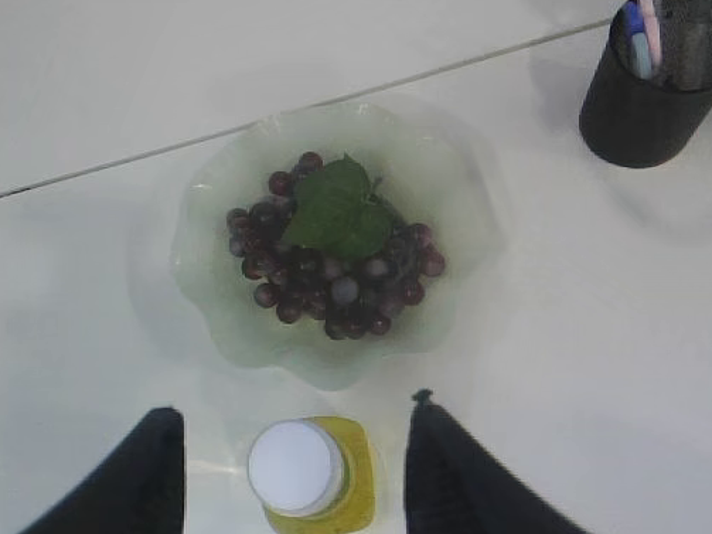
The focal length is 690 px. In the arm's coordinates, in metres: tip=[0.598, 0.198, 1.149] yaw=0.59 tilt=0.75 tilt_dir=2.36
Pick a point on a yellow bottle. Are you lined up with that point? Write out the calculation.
Yellow bottle: pixel (310, 465)
Where the gripper would land, going straight down: (377, 512)
Offset right in the image ≈ -0.023 m
Offset up in the image ≈ 0.016 m
Image right, in the arm's axes = (cos(yaw), sin(yaw)) = (cos(0.59), sin(0.59)) = (0.831, 0.556)
Image up, in the arm's axes = (-sin(yaw), cos(yaw)) = (-0.556, 0.831)
Move = offset right × image right + offset up × image up = -0.023 × (0.831, 0.556) + 0.016 × (-0.556, 0.831) = (-0.028, 0.001) m
Target = tip + move = (0.598, 0.198) + (-0.028, 0.001) = (0.570, 0.199) m
Distance to move = √((-0.028)² + 0.001²) = 0.028 m
Lined up (within 0.02 m)? 0.028 ≥ 0.02, so no
